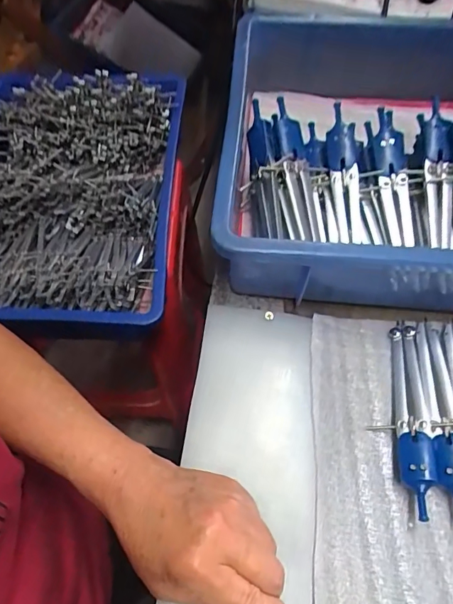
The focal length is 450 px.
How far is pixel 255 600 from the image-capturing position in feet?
0.716

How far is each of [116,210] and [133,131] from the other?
0.474 feet

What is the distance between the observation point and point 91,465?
0.839 feet

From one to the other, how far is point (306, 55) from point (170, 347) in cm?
43.9

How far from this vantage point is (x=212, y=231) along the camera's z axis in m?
0.325

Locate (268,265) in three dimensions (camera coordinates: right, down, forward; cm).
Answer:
(2.9, -2.4, 32.7)

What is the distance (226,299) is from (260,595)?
0.229 meters

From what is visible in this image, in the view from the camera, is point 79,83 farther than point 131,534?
Yes

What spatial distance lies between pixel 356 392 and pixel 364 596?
136 mm

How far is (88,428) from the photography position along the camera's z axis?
0.274 metres

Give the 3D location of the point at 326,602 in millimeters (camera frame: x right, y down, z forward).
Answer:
(61, 182, 256)

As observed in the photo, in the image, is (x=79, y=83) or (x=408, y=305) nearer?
(x=408, y=305)

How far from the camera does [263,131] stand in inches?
15.26

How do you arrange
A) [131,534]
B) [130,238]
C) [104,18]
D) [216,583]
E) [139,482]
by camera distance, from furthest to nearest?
[104,18] → [130,238] → [139,482] → [131,534] → [216,583]

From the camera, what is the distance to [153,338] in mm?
745

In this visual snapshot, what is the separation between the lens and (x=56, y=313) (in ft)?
1.599

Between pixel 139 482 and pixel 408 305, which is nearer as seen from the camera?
pixel 139 482

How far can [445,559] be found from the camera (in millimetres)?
277

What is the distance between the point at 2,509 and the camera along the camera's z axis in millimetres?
218

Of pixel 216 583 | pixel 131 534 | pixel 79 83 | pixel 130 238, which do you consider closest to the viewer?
pixel 216 583

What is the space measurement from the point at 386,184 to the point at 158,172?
0.411 meters

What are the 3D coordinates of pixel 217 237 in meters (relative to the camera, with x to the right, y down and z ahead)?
(-0.007, -0.043, 0.321)

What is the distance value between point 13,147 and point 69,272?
26.3 centimetres
